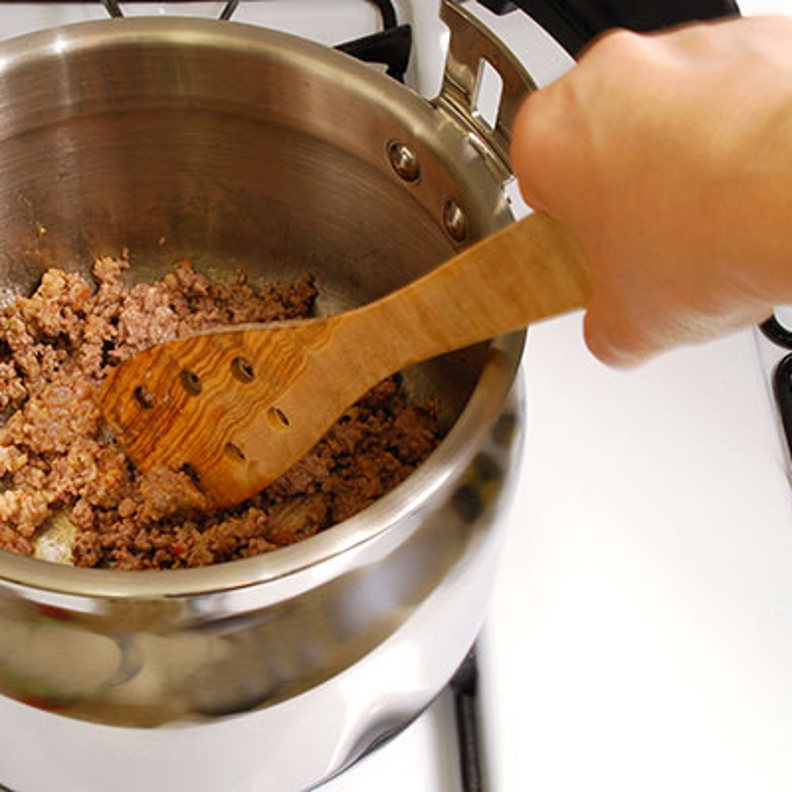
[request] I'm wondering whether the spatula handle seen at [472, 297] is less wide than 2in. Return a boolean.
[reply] True
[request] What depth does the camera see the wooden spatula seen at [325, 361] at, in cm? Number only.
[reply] 52.7
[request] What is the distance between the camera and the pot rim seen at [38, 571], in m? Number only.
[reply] 0.452
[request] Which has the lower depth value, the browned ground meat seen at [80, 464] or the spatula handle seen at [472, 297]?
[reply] spatula handle
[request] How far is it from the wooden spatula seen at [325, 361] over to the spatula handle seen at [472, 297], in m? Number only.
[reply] 0.065
